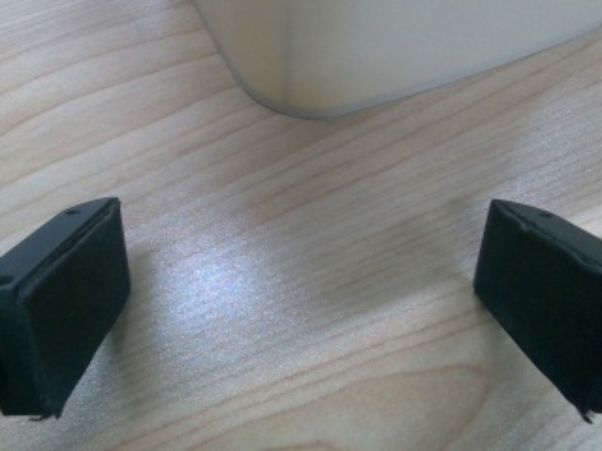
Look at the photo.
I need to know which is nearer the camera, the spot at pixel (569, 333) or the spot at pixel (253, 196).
the spot at pixel (569, 333)
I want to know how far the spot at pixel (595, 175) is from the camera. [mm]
137 mm
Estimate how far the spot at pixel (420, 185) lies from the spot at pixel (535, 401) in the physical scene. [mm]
66 mm
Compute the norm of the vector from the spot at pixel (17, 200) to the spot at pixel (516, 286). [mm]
137 mm
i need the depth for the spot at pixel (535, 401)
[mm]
107 mm
